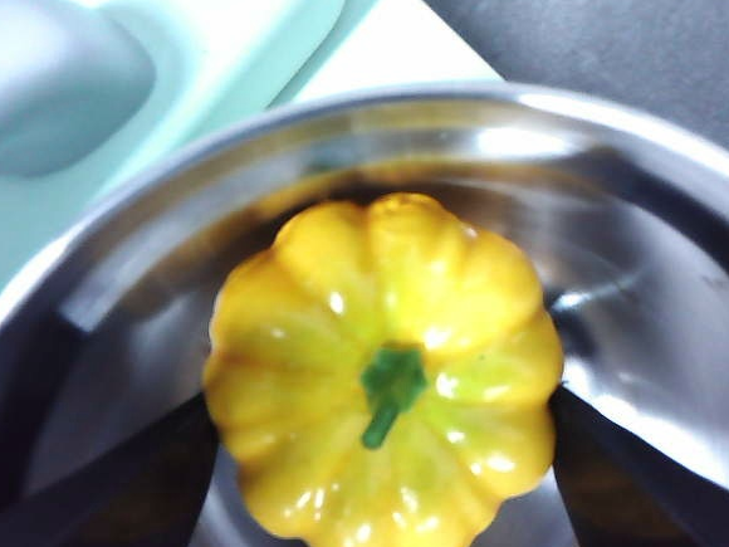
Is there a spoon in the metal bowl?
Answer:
No, there is no spoon in the metal bowl.
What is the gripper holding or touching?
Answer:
A yellow, pumpkin-shaped object.
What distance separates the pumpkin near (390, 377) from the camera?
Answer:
~0.096m
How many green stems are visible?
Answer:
There is one green stem.
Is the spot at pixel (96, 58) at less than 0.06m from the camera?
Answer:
nope
